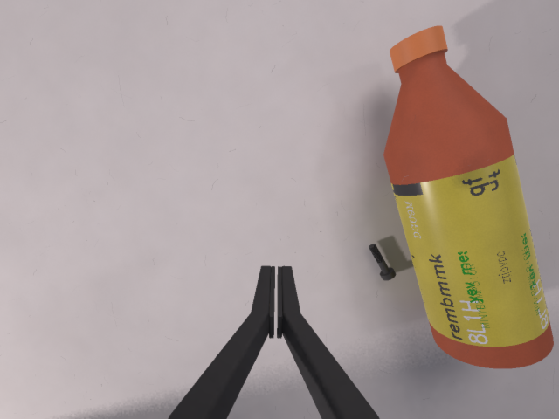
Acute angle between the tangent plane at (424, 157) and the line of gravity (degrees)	51
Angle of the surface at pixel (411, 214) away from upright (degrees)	20
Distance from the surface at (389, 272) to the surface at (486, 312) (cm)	6.7
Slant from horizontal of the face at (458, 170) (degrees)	18
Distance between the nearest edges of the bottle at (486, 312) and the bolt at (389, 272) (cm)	1.6
